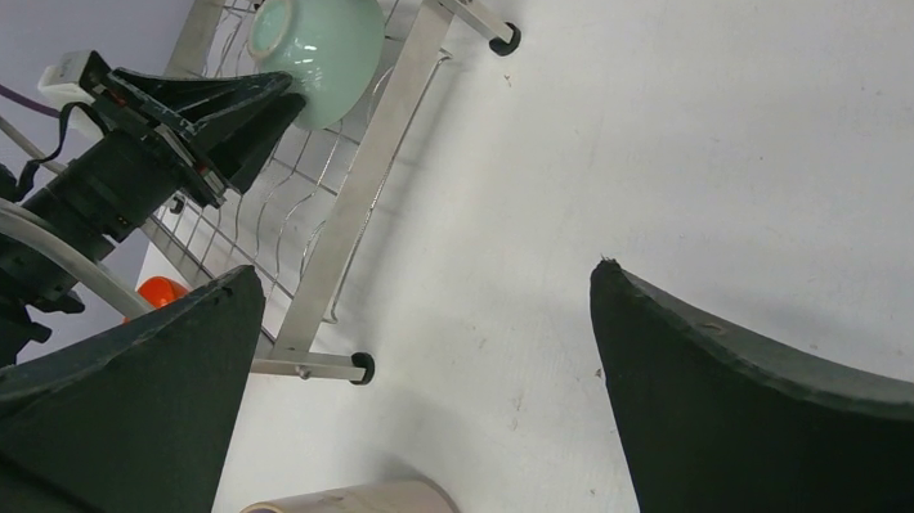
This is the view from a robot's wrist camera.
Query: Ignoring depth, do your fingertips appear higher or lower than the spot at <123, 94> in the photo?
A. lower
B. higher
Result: A
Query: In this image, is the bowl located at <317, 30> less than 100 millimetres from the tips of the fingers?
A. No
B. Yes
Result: A
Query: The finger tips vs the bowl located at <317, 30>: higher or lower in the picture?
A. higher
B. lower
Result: B
